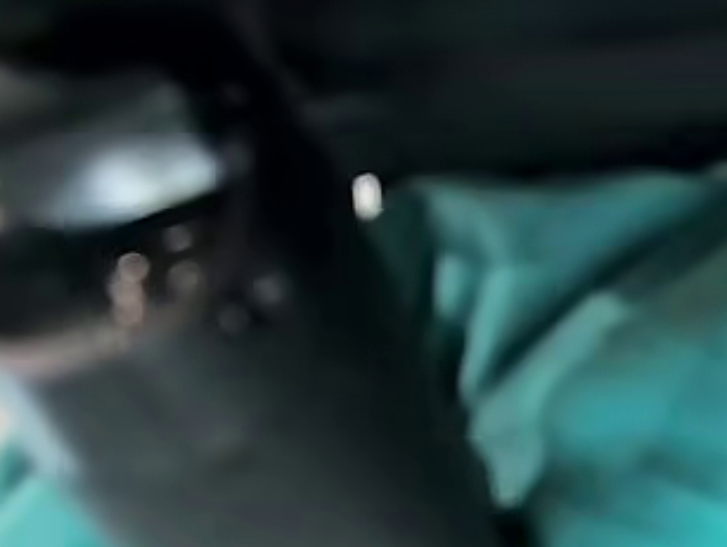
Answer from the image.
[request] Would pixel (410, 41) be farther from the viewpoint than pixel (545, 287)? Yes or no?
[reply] No.
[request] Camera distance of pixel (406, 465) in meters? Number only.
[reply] 0.076
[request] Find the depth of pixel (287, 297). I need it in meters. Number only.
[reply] 0.066
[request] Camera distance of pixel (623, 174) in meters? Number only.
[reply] 0.078
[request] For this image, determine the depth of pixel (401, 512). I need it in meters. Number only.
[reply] 0.077
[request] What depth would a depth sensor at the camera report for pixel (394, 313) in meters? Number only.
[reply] 0.073
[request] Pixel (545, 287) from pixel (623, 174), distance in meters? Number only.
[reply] 0.017
